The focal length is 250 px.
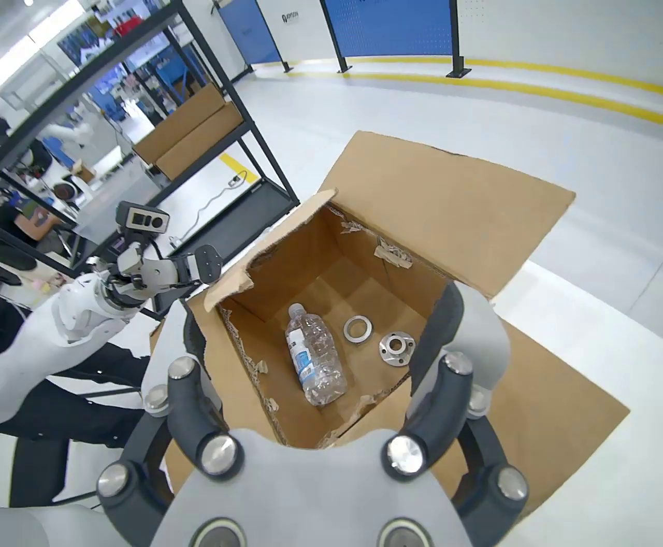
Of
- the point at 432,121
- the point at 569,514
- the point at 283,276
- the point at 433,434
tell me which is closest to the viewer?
the point at 433,434

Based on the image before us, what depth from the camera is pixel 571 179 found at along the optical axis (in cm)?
107.9

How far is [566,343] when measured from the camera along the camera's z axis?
1.018 feet

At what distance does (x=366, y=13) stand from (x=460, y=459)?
2979mm

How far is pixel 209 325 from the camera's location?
1.151ft

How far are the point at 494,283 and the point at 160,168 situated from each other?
2.772 feet

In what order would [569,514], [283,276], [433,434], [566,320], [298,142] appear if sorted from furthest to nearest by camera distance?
1. [298,142]
2. [283,276]
3. [566,320]
4. [569,514]
5. [433,434]

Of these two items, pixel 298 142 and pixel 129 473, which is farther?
pixel 298 142

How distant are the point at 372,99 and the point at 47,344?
257.4 centimetres

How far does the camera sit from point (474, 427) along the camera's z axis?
0.07 m

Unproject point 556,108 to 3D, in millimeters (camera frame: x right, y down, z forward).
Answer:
(1390, -1000, 1316)

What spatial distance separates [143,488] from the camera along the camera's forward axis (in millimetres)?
63

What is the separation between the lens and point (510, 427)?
179 millimetres

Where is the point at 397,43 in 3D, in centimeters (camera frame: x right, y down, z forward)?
(65.5, -199.9, 197.9)

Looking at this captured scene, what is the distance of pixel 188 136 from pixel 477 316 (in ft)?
2.88

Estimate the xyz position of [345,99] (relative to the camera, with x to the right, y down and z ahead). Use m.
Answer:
(0.225, -1.675, 2.289)

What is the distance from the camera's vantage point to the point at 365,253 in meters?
0.42

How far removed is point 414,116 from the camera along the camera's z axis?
1.77m

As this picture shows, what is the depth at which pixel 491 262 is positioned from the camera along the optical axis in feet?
0.77

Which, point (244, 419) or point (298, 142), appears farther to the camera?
point (298, 142)

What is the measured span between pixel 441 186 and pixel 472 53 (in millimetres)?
2296

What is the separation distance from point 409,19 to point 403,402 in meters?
2.70

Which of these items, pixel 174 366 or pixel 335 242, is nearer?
pixel 174 366
